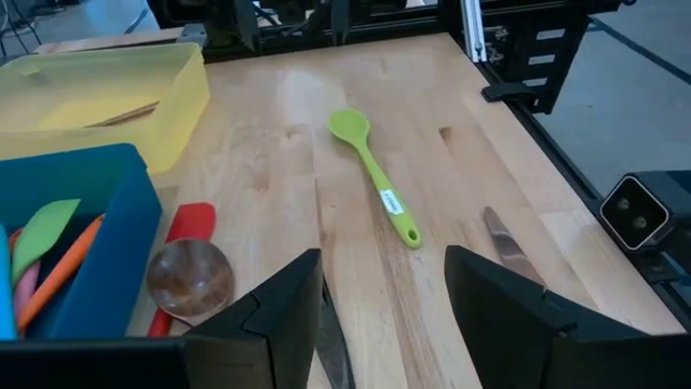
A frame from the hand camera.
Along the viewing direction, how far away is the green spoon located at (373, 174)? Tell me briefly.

I'd estimate 33.0 centimetres.

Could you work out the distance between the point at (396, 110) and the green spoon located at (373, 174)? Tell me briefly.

I'd say 12.8 centimetres.

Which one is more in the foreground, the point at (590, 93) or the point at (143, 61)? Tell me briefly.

Going with the point at (143, 61).

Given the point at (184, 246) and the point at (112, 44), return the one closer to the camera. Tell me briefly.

the point at (184, 246)

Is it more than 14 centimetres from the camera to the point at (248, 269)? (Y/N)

Y.

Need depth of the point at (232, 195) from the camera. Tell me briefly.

It's roughly 34.4 centimetres from the lens.

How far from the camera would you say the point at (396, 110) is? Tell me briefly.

Approximately 42.1 centimetres.

